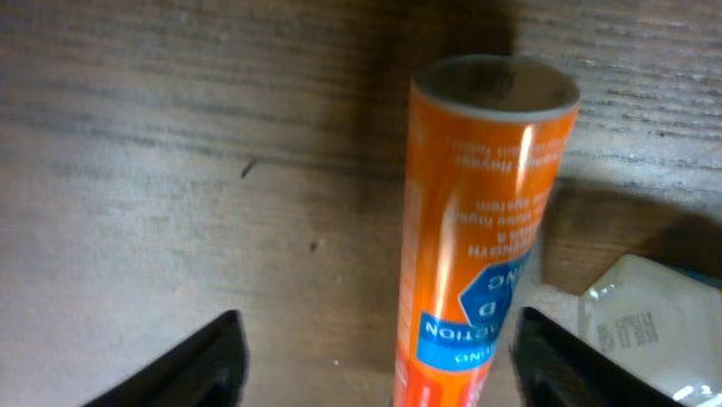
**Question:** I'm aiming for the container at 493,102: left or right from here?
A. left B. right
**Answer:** B.

